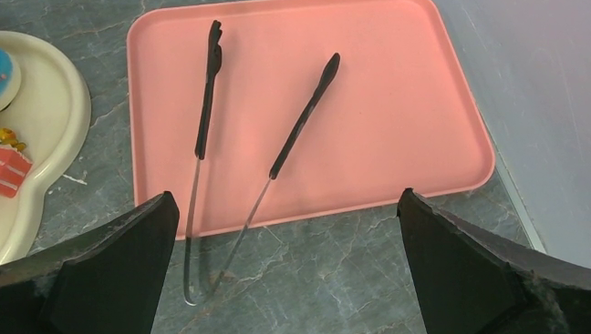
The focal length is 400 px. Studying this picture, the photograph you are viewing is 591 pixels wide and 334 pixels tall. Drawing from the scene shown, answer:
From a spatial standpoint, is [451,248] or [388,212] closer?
[451,248]

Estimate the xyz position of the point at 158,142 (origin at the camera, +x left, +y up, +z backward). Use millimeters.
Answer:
(116, 21, -333)

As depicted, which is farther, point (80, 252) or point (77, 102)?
point (77, 102)

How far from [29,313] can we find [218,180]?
0.859ft

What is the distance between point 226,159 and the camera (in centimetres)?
33.4

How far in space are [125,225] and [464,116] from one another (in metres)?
0.338

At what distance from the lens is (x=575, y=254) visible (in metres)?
0.342

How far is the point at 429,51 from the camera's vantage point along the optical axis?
391 millimetres

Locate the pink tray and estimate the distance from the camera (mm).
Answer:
(381, 102), 366 mm

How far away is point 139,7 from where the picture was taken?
1.253 feet

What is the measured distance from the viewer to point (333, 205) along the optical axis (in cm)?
33.0

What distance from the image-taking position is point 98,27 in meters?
0.370

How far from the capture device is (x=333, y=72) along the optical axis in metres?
0.345

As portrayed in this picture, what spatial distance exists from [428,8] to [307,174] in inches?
8.77

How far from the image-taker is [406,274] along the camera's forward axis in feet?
1.045

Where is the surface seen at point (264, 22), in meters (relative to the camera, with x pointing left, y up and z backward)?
(0.030, 0.143, -0.385)

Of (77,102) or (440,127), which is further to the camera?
(440,127)

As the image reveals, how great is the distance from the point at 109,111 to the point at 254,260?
181mm
